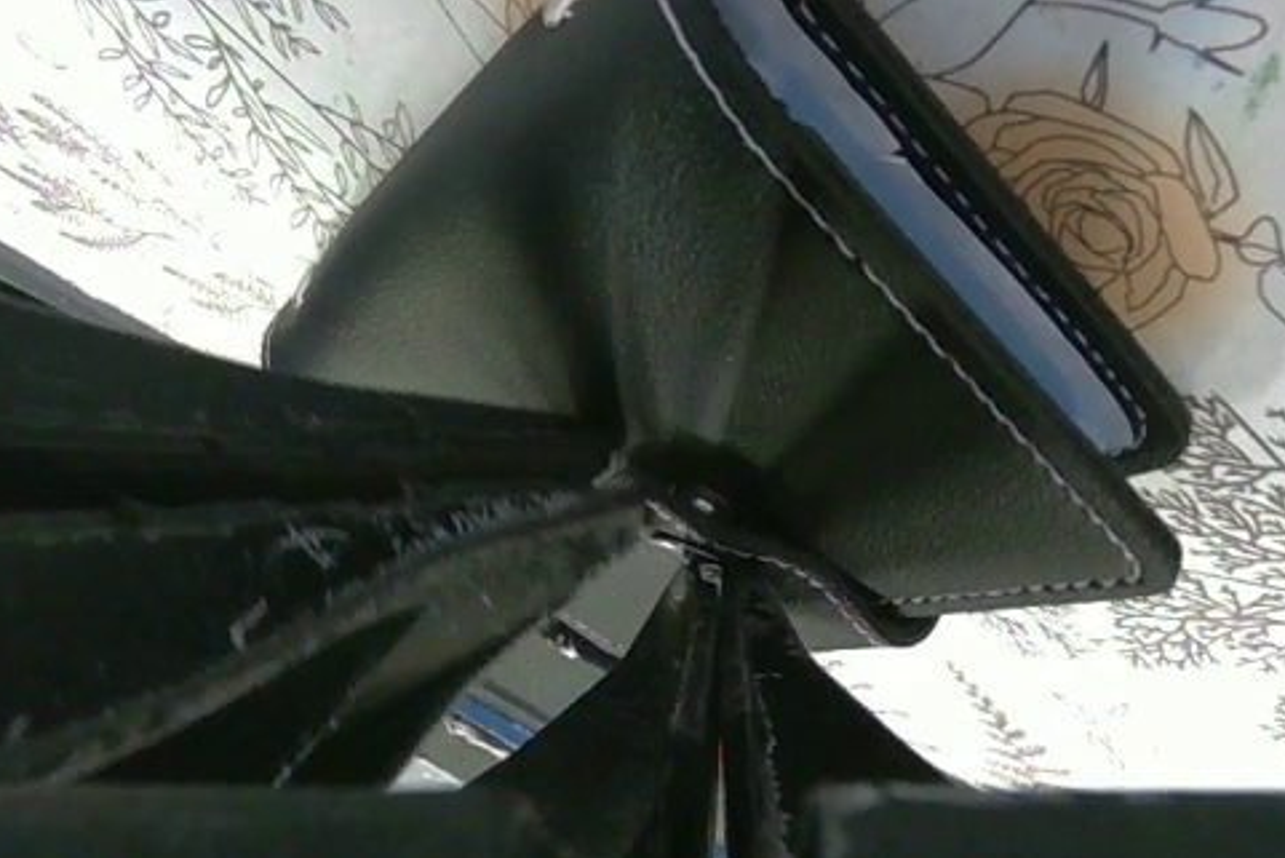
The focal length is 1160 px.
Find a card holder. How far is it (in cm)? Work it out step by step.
Location: (698, 249)
Edges: (471, 83), (1015, 605)
Apparent size = √((1015 - 471)² + (605 - 83)²) = 754 px
True size ≈ 7.6 cm
Distance = focal length × true size / apparent size = 1160 × 7.6 / 754 = 11.7 cm
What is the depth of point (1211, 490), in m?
0.121
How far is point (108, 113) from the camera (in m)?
0.167
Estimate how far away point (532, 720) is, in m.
0.270
